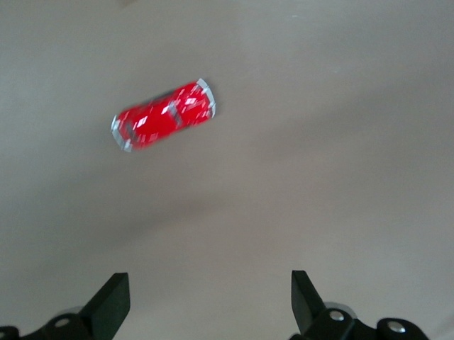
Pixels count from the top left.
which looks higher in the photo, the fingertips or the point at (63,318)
The fingertips are higher in the photo.
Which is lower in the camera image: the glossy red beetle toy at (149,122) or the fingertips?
In the camera image, the fingertips appear lower than the glossy red beetle toy at (149,122).
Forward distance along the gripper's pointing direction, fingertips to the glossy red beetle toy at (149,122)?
It's 5.6 inches.
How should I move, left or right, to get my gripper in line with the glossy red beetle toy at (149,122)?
The glossy red beetle toy at (149,122)? left.
